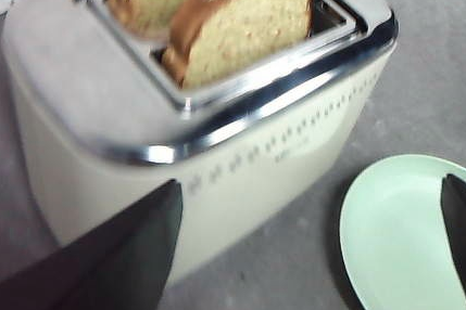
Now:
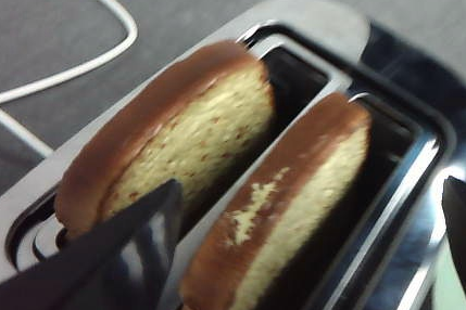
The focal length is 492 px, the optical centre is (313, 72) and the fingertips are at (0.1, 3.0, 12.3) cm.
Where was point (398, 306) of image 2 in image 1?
[299, 87]
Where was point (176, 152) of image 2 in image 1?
out of view
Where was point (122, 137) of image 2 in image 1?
out of view
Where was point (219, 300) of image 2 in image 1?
[191, 28]
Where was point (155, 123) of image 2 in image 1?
out of view
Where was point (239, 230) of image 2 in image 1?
out of view
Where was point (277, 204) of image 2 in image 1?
out of view
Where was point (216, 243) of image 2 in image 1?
out of view
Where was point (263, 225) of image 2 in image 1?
out of view
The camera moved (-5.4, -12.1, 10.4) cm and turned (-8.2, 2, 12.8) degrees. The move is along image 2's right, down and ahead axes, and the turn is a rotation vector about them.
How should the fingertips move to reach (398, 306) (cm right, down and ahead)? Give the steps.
Match in image 1: (299, 87)
Lens distortion: small
Without the rotation = (299, 87) rotated by (8.2, -2, -12.8) degrees = (278, 22)
Shift in y = 22 - 306 = -284 px
Pixels from centre = 22 - 72 = -50 px
Depth = (focal length × move down - pixels from centre × move ahead) / shift = (492 × (-12.1) - (-50) × 10.4) / (-284) = (-5953.2 - (-520)) / (-284) = -5433.2 / (-284) = 19.1 cm
Right of the camera = (x - centre x) × depth / focal length = (398 - 313) × 19.1 / 492 = 3.3 cm
Down from the camera = (y - centre y) × depth / focal length = (306 - 72) × 19.1 / 492 = 9.1 cm
Offset = (right, down, depth) - fingertips = (3.3, 9.1, 19.1) - (0.1, 3.0, 12.3) = (3.2, 6.1, 6.8) cm
Between the fingers? no
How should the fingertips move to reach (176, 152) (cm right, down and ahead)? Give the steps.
Match in image 1: out of view, so can't triangulate
Estimated depth ≈ 19.6 cm
Right of the camera = (x - centre x) × depth / focal length = (176 - 313) × 19.6 / 492 = -5.5 cm
Down from the camera = (y - centre y) × depth / focal length = (152 - 72) × 19.6 / 492 = 3.2 cm
Offset = (right, down, depth) - fingertips = (-5.5, 3.2, 19.6) - (0.1, 3.0, 12.3) = (-5.6, 0.2, 7.3) cm
Between the fingers? no
